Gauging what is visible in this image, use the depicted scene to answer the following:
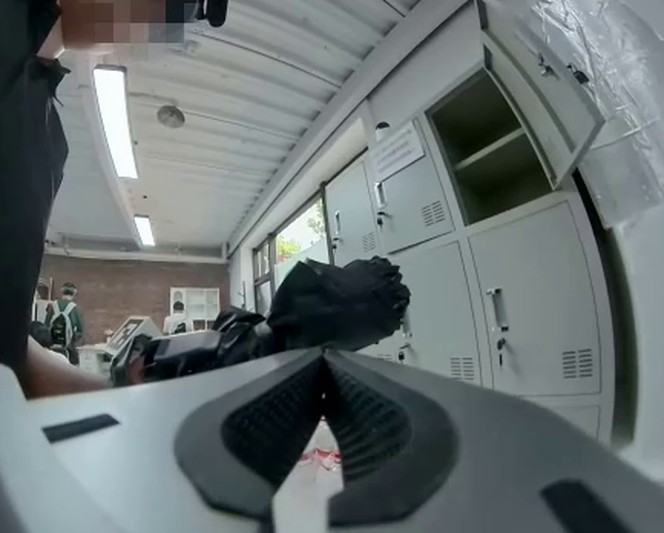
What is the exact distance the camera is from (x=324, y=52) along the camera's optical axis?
1.256m

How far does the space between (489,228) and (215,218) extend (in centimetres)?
390.0

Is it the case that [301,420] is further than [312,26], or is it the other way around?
[312,26]

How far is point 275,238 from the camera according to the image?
146.19 inches

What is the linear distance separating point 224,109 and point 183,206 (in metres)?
1.939

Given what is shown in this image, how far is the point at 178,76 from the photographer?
1183mm

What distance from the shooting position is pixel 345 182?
1.013 meters

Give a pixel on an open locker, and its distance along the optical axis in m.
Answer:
[494,149], 0.535 m

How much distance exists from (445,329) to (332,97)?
194.9cm

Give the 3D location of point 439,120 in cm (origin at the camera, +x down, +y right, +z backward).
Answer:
(-50.8, 38.3, -67.8)

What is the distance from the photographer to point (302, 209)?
2.949 meters

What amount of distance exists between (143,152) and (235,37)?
5.195 feet

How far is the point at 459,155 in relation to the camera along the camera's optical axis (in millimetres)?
704

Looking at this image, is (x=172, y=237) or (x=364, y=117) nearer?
(x=364, y=117)

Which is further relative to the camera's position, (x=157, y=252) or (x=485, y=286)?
(x=157, y=252)

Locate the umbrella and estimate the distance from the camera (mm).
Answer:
(344, 300), 225 mm

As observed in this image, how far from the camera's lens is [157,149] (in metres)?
1.850

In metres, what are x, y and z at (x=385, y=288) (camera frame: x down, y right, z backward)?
(0.024, 0.059, -0.253)

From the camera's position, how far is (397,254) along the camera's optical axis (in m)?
0.777
